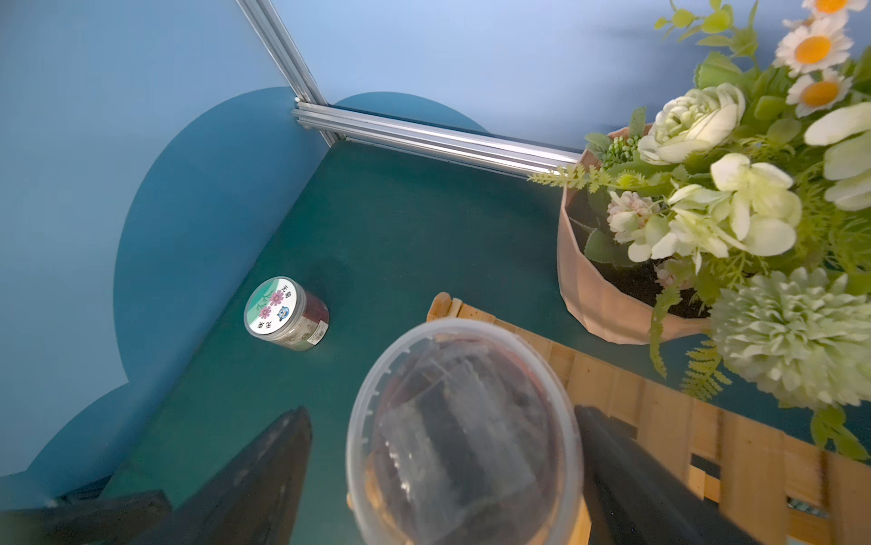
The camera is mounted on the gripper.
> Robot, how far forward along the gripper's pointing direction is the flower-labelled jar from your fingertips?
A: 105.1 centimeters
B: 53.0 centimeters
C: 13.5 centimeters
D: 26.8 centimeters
D
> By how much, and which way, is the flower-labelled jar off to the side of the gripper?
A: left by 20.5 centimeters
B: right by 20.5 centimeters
A
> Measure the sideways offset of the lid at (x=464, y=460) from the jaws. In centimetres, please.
right by 0.7 centimeters
